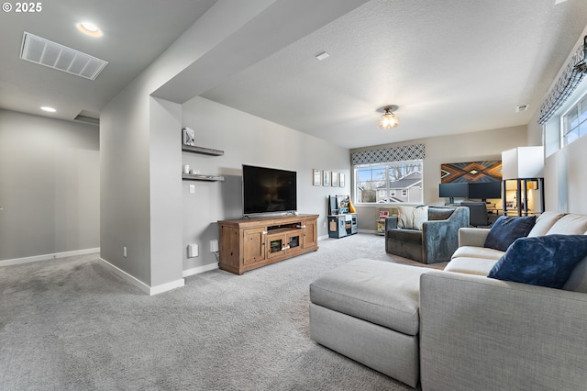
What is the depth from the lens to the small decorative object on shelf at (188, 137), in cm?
313.5
